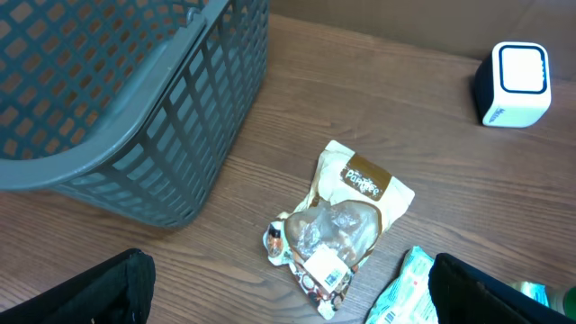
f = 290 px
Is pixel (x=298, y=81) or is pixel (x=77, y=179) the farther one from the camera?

Pixel (x=298, y=81).

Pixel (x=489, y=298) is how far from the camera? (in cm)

6.8 cm.

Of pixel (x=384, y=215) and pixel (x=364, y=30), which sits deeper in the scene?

Pixel (x=364, y=30).

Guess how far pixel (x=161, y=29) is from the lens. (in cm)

56.0 cm.

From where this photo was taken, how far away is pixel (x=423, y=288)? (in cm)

36.9 cm.

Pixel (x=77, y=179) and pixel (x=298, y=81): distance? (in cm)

42.9 cm.

